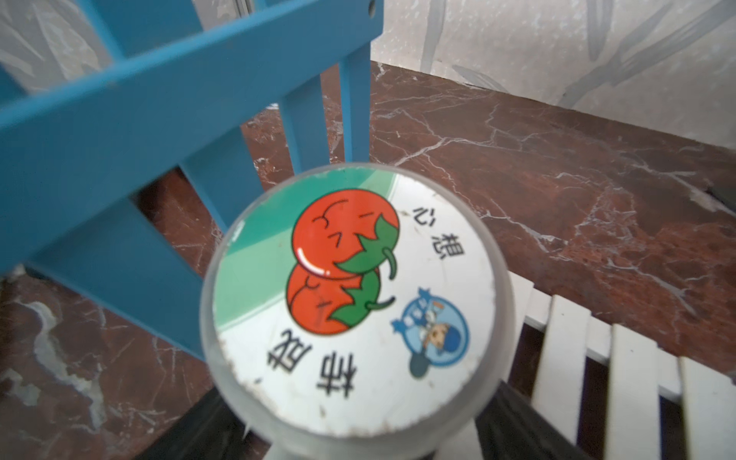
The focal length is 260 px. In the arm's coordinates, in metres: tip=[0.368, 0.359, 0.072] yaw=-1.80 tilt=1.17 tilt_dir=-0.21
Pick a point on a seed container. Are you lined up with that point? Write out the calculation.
Seed container: at (350, 302)
Where the gripper would land if lowered straight down: (361, 379)
Error right in the picture: about -0.002 m
Error up in the picture: about 0.008 m
Picture right, in the arm's axes = (cos(yaw), sin(yaw)) = (cos(-1.80), sin(-1.80)) = (-0.227, -0.974)
Picture up, in the arm's axes = (-sin(yaw), cos(yaw)) = (0.974, -0.227)
Move = error right * picture right + error up * picture up = -0.002 * (-0.227, -0.974) + 0.008 * (0.974, -0.227) = (0.008, 0.000) m
Target = tip + move = (0.368, 0.359) + (0.008, 0.000) = (0.376, 0.359) m
Length of the move = sqrt(0.008^2 + 0.000^2) = 0.008 m
Lined up (within 0.02 m)? 0.008 < 0.02, so yes
